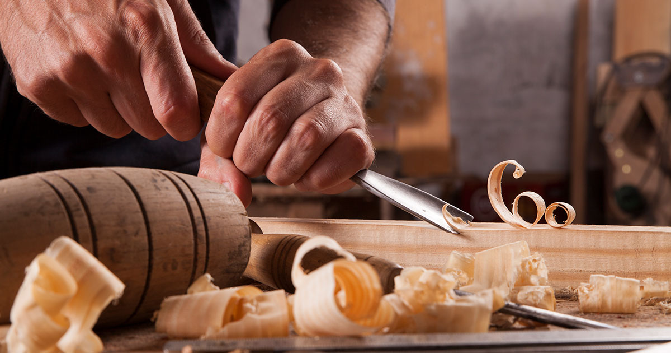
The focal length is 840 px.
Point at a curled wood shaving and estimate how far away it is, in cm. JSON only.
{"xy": [225, 314], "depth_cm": 39.7}
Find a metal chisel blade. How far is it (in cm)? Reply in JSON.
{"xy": [409, 199], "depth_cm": 52.4}
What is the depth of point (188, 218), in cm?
42.7
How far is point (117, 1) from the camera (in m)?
0.526
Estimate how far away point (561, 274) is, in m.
0.508
